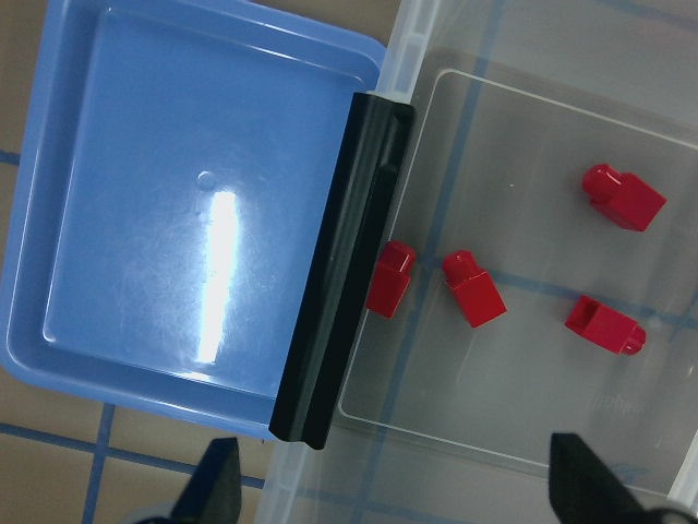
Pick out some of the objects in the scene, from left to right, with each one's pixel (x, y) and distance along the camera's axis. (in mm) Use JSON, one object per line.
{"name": "blue plastic tray", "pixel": [177, 167], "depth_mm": 406}
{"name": "black plastic bar", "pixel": [377, 129], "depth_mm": 231}
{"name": "red plastic block", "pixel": [390, 278], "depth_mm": 392}
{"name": "clear plastic bin", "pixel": [440, 419], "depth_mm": 451}
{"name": "red plastic block", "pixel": [474, 292], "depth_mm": 395}
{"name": "red plastic block", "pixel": [603, 325], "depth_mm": 406}
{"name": "red plastic block", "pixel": [625, 199], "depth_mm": 391}

